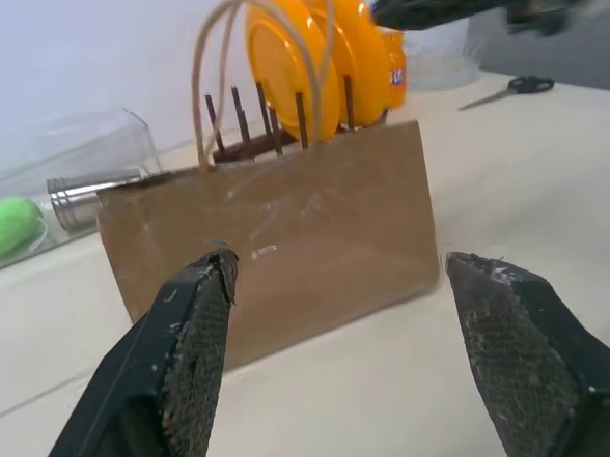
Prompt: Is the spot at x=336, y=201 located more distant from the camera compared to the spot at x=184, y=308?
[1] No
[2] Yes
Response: 2

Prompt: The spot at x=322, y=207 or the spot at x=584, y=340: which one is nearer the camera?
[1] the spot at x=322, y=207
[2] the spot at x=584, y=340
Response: 2

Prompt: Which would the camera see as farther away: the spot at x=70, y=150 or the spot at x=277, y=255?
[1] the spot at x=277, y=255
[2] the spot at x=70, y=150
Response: 2

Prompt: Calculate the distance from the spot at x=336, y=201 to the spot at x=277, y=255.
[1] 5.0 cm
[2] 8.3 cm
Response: 1

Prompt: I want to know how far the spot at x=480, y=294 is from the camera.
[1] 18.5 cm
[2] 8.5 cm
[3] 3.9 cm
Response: 2

